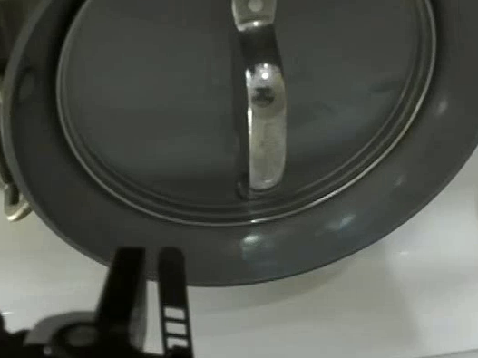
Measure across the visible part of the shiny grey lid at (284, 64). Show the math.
Physical size ≈ 15.5 cm
Edges: (59, 64), (433, 64)
Size in the image = 433 − 59 = 374 px
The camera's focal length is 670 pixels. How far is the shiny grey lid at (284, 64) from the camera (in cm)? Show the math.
Depth = focal length × physical size / size in the image = 670 × 15.5 / 374 = 27.8 cm
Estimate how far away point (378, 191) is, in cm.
32.3
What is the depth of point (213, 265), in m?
0.35
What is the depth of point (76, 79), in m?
0.27
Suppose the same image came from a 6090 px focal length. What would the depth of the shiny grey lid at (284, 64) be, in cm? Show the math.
Depth = focal length × physical size / size in the image = 6090 × 15.5 / 374 = 252.4 cm
